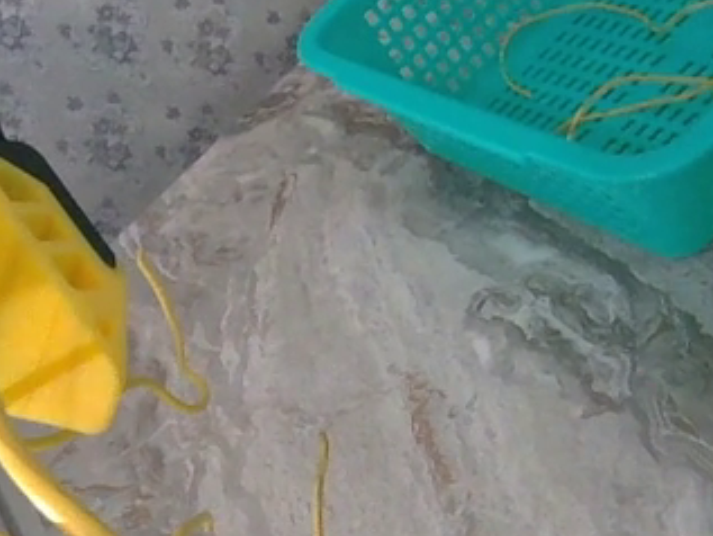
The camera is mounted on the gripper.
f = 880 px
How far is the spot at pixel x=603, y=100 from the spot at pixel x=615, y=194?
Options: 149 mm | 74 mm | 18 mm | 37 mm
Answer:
149 mm
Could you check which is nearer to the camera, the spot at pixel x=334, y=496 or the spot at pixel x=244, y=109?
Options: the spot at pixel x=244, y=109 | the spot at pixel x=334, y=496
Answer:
the spot at pixel x=334, y=496
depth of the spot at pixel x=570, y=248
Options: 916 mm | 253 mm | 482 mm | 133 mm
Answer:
482 mm
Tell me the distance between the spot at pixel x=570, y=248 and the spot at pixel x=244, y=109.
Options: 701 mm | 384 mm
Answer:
384 mm
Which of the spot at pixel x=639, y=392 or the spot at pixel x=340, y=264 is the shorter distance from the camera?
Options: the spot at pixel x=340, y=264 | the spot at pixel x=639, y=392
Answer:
the spot at pixel x=639, y=392
